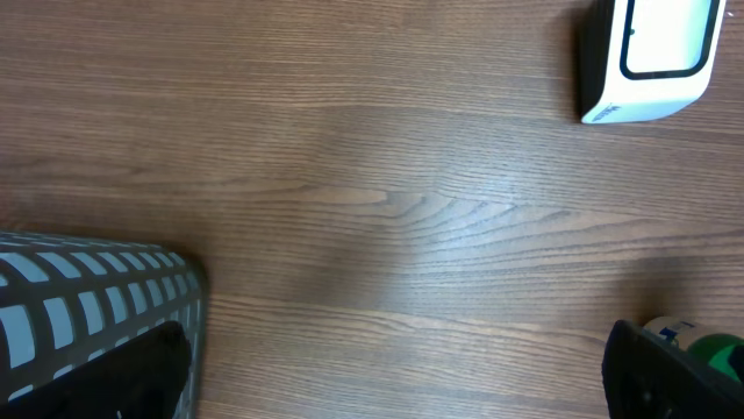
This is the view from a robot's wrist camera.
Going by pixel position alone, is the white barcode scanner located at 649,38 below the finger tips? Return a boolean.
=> False.
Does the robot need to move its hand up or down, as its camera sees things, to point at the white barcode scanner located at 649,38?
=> Up in the wrist-cam view.
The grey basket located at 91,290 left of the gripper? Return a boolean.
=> True
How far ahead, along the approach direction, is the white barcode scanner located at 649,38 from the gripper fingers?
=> The white barcode scanner located at 649,38: 271 millimeters.
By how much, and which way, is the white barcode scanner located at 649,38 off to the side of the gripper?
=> 229 millimeters right, more or less.
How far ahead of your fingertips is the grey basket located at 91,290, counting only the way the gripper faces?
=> The grey basket located at 91,290: 94 millimeters.
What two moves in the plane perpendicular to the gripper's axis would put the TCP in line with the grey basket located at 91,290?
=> It's 154 millimeters left and 58 millimeters down.
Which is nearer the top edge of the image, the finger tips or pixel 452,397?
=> The finger tips are closer to the top edge than pixel 452,397.
